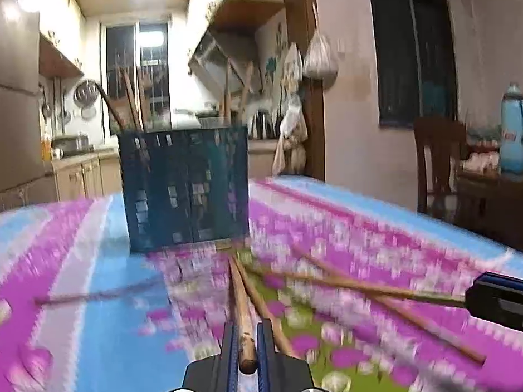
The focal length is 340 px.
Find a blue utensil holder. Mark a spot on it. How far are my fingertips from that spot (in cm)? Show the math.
Where the fingertips would meet: pixel (244, 330), depth: about 13.1 cm
Blue utensil holder: pixel (185, 186), depth: about 36.1 cm
Forward = object depth - fingertip depth = 36.1 - 13.1 = 23.0 cm
Right of the fingertips: about -6.3 cm
Down from the fingertips: about -9.2 cm
Distance = sqrt(forward^2 + right^2 + down^2) = sqrt(23.0^2 + (-6.3)^2 + (-9.2)^2) = 25.6 cm
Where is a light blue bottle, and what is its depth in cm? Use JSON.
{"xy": [513, 108], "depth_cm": 91.5}
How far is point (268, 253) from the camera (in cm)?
36.4
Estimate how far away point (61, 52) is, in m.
2.06
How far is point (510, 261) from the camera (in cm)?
30.2
